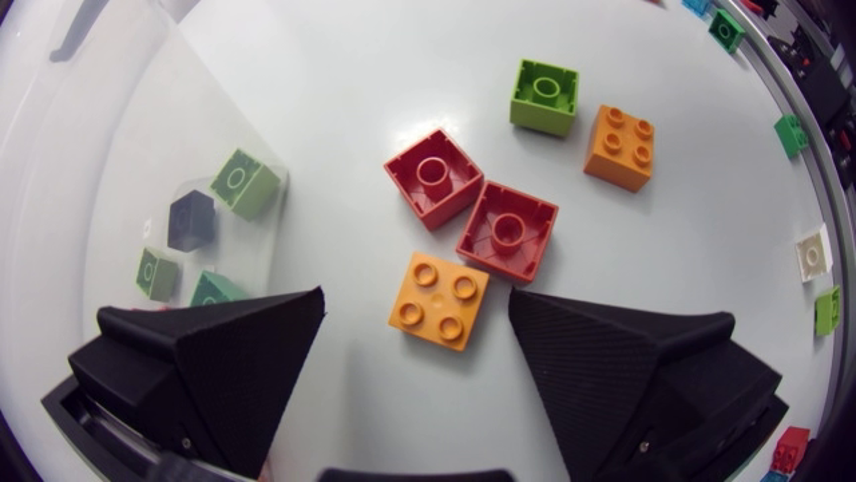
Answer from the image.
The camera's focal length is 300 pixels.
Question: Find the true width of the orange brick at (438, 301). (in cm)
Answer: 3.1

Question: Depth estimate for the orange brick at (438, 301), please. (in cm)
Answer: 11.2

